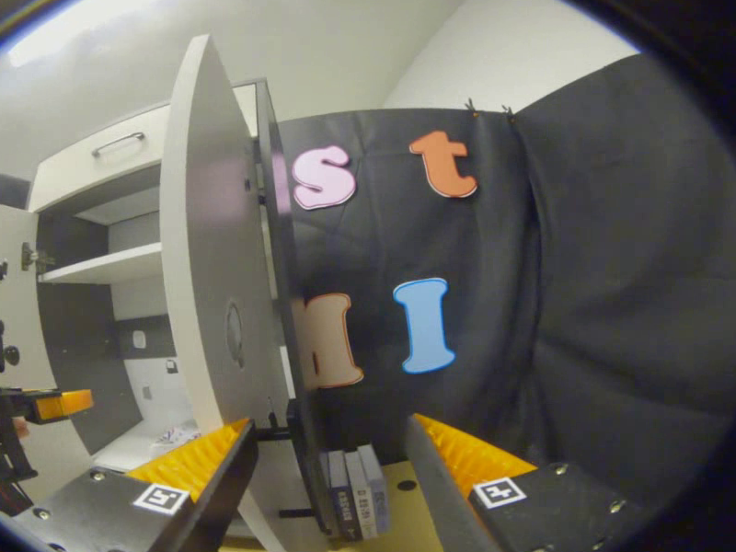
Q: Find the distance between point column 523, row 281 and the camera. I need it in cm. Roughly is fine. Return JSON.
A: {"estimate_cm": 69}
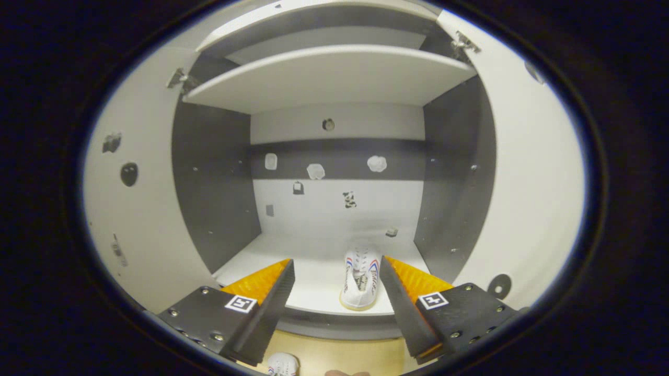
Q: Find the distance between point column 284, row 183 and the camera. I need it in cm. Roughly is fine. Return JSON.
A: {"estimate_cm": 46}
